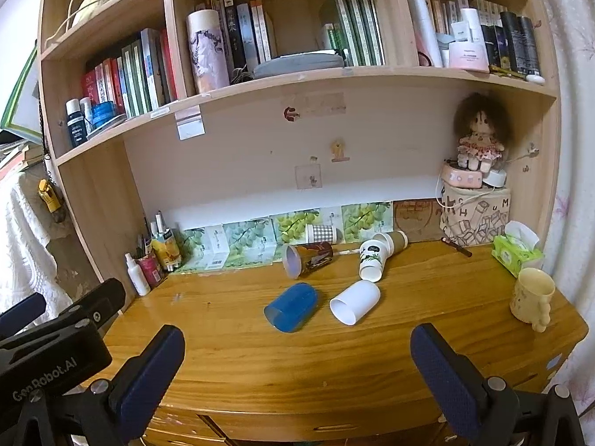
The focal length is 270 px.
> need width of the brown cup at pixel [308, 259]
74 millimetres
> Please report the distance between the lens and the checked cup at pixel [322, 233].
827 millimetres
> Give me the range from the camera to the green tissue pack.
501 millimetres
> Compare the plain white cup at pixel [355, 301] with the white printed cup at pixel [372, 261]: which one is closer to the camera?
the plain white cup
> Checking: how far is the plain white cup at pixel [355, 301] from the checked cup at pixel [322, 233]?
360 millimetres
